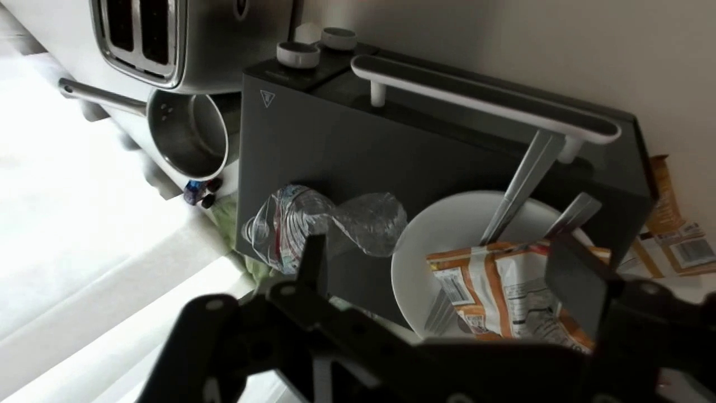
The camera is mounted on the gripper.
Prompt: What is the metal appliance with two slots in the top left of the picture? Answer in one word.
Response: Toaster

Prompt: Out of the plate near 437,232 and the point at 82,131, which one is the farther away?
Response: The point at 82,131 is more distant.

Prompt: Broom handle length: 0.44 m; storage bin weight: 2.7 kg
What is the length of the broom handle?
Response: The broom handle is 0.44 m long.

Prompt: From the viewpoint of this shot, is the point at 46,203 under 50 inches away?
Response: Yes

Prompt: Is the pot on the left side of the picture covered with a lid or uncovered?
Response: The pot is uncovered.

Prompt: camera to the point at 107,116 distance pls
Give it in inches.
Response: About 31.9 inches.

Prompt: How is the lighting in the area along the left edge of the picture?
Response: Very bright and overexposed

